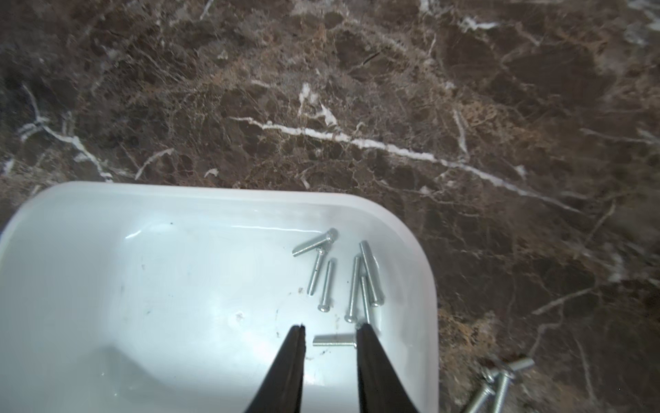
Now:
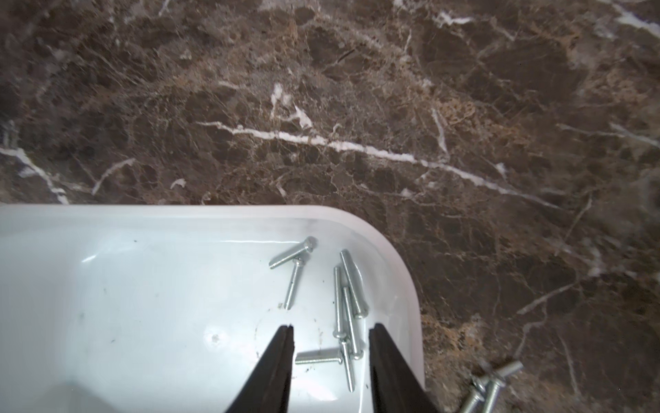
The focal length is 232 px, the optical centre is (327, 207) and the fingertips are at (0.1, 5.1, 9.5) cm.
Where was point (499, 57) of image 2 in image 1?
[523, 62]
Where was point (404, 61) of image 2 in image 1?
[428, 64]
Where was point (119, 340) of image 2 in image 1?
[153, 312]
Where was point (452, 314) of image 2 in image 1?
[466, 309]
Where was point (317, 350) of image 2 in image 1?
[333, 334]
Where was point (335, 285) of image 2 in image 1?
[354, 273]
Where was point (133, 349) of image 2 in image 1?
[165, 321]
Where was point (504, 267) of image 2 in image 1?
[520, 267]
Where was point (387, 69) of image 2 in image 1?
[410, 71]
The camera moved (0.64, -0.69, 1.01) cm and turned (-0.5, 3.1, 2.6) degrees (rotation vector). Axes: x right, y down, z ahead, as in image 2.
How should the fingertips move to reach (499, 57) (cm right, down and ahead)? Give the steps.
Same point in image 1: (523, 62)
Lens distortion: small
Without the rotation = (523, 62) rotated by (0.5, -3.1, -2.6) degrees = (497, 57)
Shift in x = 497 − 499 = -2 px, too small to triangulate
Estimated depth ≈ 18.1 cm
Right of the camera ≈ 13.5 cm
Down from the camera ≈ -10.9 cm
Offset = (right, down, depth) − fingertips = (13.5, -10.9, 18.1) − (0.1, 5.1, 9.5) = (13.4, -16.0, 8.6) cm
Between the fingers? no
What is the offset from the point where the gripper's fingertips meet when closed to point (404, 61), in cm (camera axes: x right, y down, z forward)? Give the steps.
Same point in image 1: (428, 64)
Lens distortion: small
Without the rotation = (428, 64) rotated by (0.5, -3.1, -2.6) degrees = (407, 60)
Shift in x = 407 − 404 = 3 px, too small to triangulate
Estimated depth ≈ 18.4 cm
Right of the camera ≈ 6.2 cm
Down from the camera ≈ -10.8 cm
Offset = (right, down, depth) − fingertips = (6.2, -10.8, 18.4) − (0.1, 5.1, 9.5) = (6.1, -15.9, 8.9) cm
Between the fingers? no
